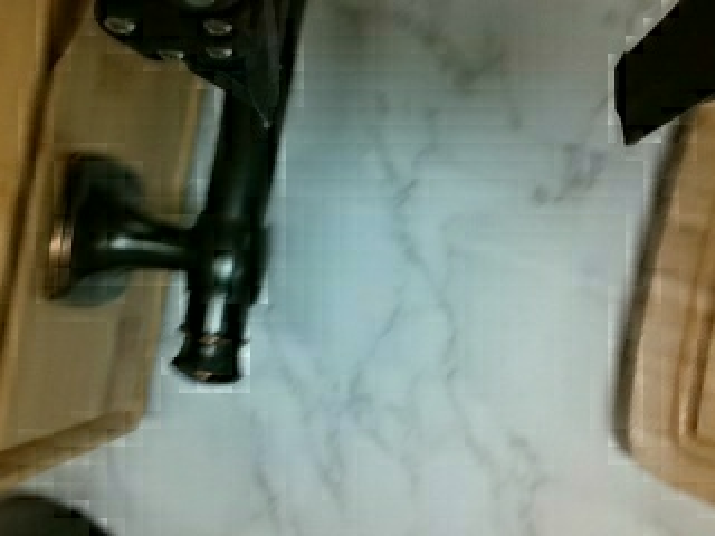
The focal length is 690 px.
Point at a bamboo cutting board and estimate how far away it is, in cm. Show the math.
Location: (693, 414)
Edges: (694, 119), (694, 492)
Apparent size = 492 − 119 = 373 px
Physical size ≈ 14.3 cm
Distance = focal length × physical size ÷ apparent size = 690 × 14.3 ÷ 373 = 26.5 cm
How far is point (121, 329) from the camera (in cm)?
27.6
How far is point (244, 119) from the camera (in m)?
0.223
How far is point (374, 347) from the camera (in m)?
0.305
